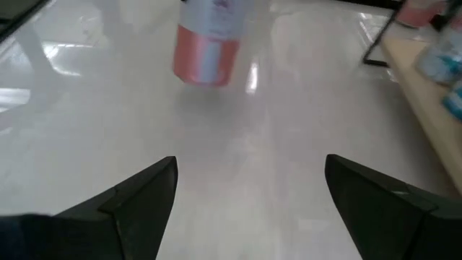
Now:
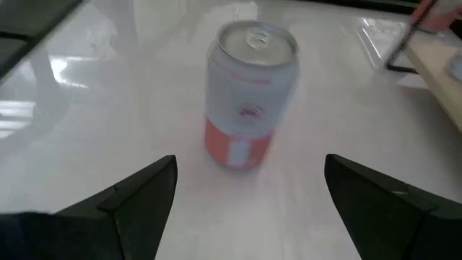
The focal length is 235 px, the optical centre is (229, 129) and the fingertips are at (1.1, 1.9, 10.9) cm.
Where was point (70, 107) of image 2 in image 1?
[61, 95]
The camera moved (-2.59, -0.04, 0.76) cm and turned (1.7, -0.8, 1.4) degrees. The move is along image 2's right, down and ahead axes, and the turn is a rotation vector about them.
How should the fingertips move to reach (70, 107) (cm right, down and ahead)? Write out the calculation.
Match in image 1: (61, 95)
Lens distortion: small
Corrected for the turn = (61, 95) rotated by (-1.7, 0.8, -1.4) degrees = (66, 106)
Parallax in x = 66 - 70 = -4 px, too small to triangulate
Estimated depth ≈ 25.8 cm
Right of the camera ≈ -17.7 cm
Down from the camera ≈ -2.5 cm
Offset = (right, down, depth) - fingertips = (-17.7, -2.5, 25.8) - (1.1, 1.9, 10.9) = (-18.8, -4.4, 14.9) cm
Between the fingers? no
